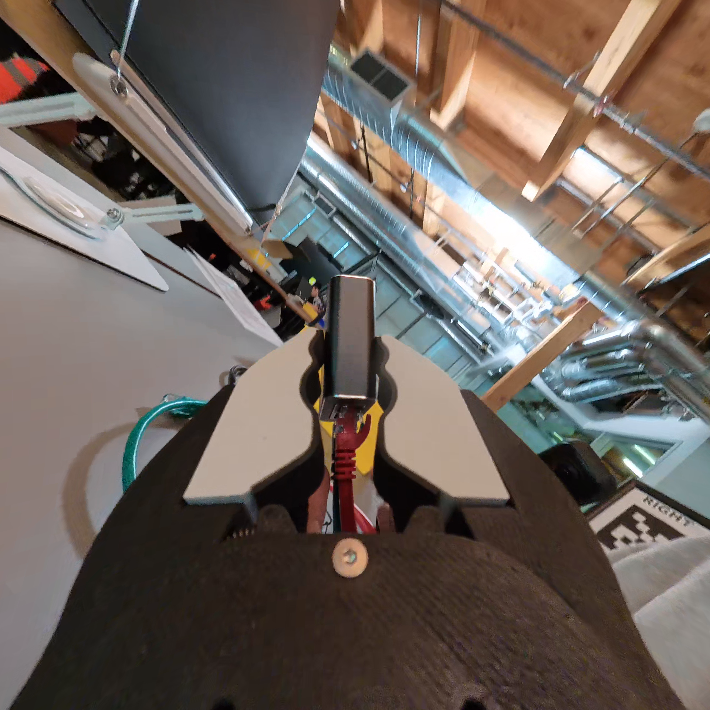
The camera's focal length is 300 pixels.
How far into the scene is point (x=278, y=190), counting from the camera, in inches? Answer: 18 inches
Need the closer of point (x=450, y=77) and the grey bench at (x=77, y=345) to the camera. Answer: The grey bench at (x=77, y=345)
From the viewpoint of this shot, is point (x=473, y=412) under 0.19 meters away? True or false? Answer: True
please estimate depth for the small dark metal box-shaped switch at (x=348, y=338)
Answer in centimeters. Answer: 12 centimeters
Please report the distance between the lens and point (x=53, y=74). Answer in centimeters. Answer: 284 centimeters
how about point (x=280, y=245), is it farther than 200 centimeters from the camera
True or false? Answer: True
